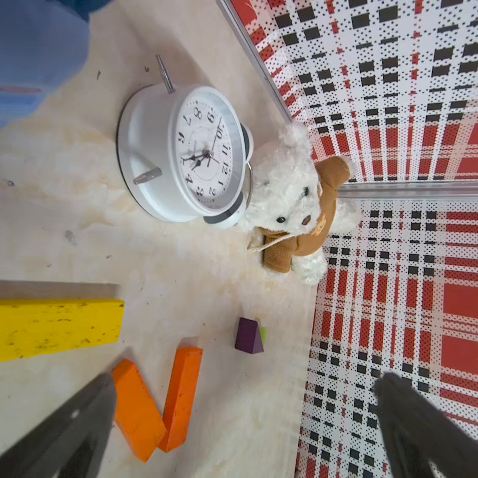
Suppose a depth-based mist overlay is applied to the picture. Which of the orange bar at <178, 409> or the yellow block at <3, 331> would be hidden less by the mist?
1. the orange bar 2. the yellow block

2. the yellow block

Should the camera swing right or left to bring the yellow block at <3, 331> toward the centre of the view?
1. right 2. left

2. left

For a person standing opposite the camera and facing it, which side of the yellow block at <3, 331> is the orange bar on from their point of view, left or right?
1. right 2. left

2. left

If a depth map placed the orange bar at the distance where the yellow block at <3, 331> really is, would the mapped distance for the orange bar be too low or too high?
1. too high 2. too low

2. too low

Which side of the orange bar is its far side from the gripper, right or left, as the camera sees it?
1. left 2. right

1. left

